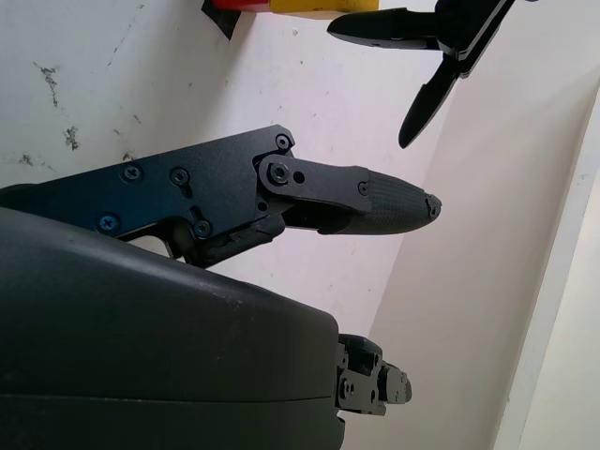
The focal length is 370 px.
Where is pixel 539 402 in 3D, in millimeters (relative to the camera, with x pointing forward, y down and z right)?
(523, 253, 332)

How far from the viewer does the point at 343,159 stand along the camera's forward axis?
0.432 m

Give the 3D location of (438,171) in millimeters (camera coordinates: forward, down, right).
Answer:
(667, -100, 236)

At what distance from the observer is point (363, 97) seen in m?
0.443

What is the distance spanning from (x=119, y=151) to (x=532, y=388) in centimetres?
52.5

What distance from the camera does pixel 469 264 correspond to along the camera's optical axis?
1.979ft

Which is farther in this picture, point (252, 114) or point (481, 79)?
point (481, 79)

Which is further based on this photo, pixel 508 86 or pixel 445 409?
pixel 508 86

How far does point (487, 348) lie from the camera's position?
22.01 inches

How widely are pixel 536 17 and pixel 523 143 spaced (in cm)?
26.9

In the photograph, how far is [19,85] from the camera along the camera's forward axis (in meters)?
0.167

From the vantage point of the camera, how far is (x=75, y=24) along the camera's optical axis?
0.179 metres

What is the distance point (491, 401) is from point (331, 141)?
0.447 m

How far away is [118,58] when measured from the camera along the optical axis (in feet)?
0.652

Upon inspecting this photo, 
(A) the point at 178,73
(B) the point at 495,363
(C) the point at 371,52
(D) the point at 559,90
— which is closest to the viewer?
(A) the point at 178,73

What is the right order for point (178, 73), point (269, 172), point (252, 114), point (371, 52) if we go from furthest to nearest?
point (371, 52), point (252, 114), point (178, 73), point (269, 172)

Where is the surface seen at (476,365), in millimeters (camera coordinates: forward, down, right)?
(557, 212, 257)

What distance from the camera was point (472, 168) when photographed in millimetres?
650

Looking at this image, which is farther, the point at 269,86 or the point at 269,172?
the point at 269,86

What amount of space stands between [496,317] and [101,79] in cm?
59.1

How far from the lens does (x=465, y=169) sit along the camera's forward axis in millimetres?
653

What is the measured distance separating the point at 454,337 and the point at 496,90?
455 mm

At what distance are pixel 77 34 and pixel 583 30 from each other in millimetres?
818
